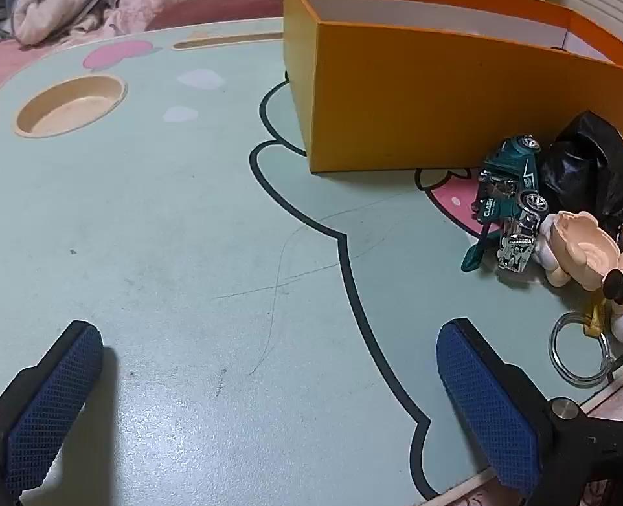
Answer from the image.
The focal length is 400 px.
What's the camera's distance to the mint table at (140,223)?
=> ~14.7 cm.
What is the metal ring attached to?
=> The metal ring is attached to the small figure with a peach-colored part.
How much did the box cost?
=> I can't tell its price from the photo.
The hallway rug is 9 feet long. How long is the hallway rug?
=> 9 feet
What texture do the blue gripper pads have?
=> They have a fine grid-like texture.
